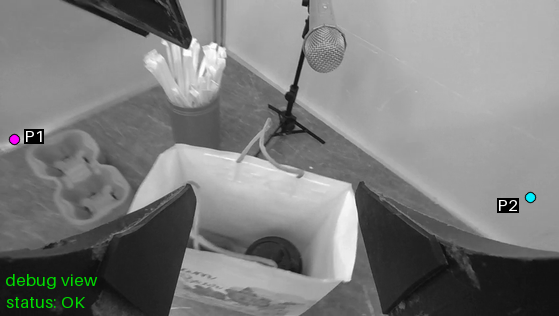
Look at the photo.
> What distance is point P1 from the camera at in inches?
Close to 24.8 inches.
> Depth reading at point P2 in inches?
About 21.9 inches from the camera.
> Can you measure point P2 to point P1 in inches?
Best guess: 43.1 inches.
